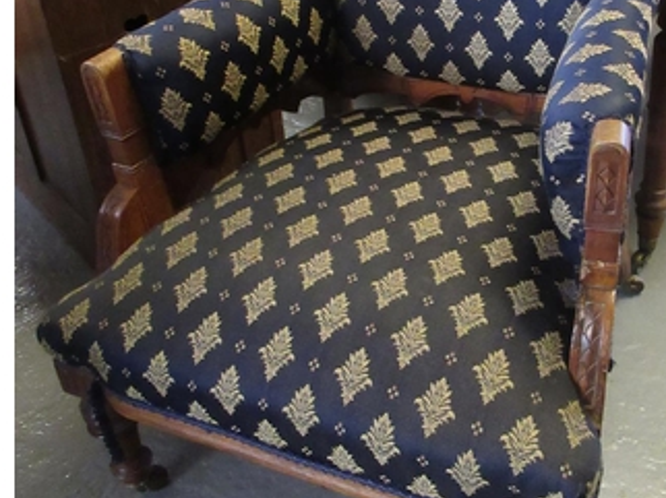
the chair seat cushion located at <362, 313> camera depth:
118.1 centimeters
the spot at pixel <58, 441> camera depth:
163.0 centimeters
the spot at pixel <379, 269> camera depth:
122.1 centimeters
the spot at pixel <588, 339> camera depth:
112.0 centimeters
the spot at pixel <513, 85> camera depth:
151.0 centimeters
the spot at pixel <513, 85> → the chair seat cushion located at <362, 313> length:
46.4 centimeters
